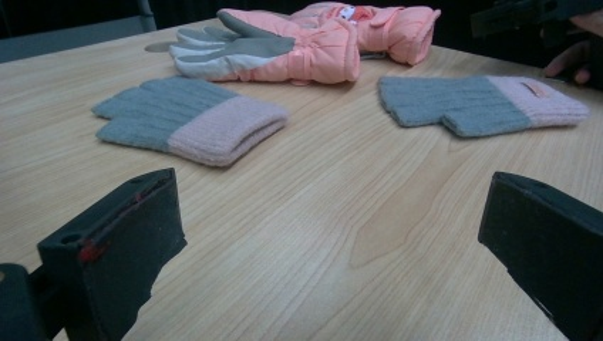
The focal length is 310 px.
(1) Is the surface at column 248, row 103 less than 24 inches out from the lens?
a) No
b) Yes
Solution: b
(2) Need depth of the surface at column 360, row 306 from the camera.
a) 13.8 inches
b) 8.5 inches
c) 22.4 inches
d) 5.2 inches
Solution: d
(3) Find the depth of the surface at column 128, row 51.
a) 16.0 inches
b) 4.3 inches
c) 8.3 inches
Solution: a
